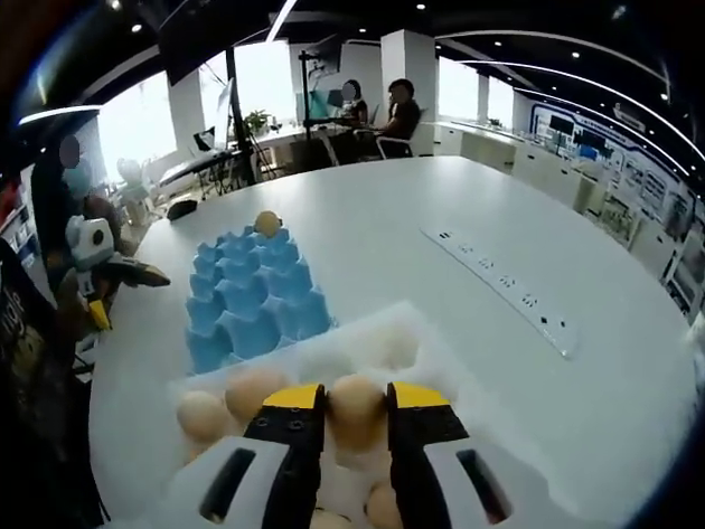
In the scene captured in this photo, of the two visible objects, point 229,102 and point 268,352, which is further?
point 229,102

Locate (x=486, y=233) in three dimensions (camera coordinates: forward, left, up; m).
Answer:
(0.361, -0.232, 0.057)

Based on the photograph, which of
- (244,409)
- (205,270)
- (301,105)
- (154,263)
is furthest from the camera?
(301,105)

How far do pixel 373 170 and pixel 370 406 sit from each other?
660 millimetres

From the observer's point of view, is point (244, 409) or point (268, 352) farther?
point (268, 352)

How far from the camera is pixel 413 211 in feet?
1.397

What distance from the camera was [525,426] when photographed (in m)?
0.123

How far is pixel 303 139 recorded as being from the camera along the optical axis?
1.881 m

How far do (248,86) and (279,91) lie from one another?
1.868 feet

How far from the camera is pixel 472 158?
2616 millimetres

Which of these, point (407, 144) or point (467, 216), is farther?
point (407, 144)

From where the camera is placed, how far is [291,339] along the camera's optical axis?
180 mm

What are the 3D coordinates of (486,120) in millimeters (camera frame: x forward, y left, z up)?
(4595, -3471, 3835)

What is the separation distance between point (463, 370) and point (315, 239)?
11.04 inches

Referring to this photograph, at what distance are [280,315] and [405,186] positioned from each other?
0.458 meters

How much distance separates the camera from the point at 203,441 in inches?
3.96

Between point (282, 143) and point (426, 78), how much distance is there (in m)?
3.280

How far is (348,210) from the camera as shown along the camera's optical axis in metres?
0.438

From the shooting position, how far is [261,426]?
2.37 inches

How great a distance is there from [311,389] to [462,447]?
0.068 m

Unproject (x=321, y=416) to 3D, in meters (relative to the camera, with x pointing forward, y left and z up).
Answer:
(0.081, 0.013, -0.062)

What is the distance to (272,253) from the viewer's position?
0.282m

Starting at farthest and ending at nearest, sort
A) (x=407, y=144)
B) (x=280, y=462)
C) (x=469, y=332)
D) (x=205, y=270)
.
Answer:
(x=407, y=144) > (x=205, y=270) > (x=469, y=332) > (x=280, y=462)
